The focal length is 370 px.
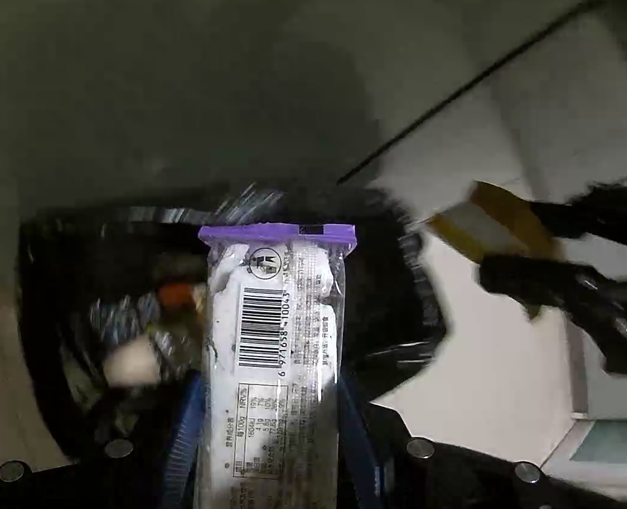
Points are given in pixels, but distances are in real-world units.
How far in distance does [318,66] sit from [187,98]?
6.2 cm

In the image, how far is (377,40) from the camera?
0.15 m

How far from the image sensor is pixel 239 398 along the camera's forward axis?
0.10m

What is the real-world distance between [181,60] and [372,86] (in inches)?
4.06

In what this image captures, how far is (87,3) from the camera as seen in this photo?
79 mm

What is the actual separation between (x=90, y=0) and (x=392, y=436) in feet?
0.49

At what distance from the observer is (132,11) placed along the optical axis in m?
0.09

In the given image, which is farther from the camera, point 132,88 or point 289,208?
point 289,208

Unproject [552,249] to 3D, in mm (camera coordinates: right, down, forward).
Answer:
(109, -5, 144)

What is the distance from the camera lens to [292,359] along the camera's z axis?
0.340 feet

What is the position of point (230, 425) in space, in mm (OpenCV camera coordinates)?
(-23, 47, 94)

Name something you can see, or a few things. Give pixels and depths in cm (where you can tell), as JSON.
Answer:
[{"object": "barcode", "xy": [275, 356], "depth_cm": 10.3}, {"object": "open black trash bag", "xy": [75, 272]}, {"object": "yellow wrapper", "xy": [493, 223], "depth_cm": 15.7}]

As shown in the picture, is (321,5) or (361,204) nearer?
(321,5)

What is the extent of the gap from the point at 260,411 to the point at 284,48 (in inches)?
5.38

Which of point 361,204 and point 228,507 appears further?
point 361,204

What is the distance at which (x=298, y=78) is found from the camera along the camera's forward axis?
165mm

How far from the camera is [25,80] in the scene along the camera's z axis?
0.314 ft

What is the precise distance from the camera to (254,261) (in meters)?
0.11
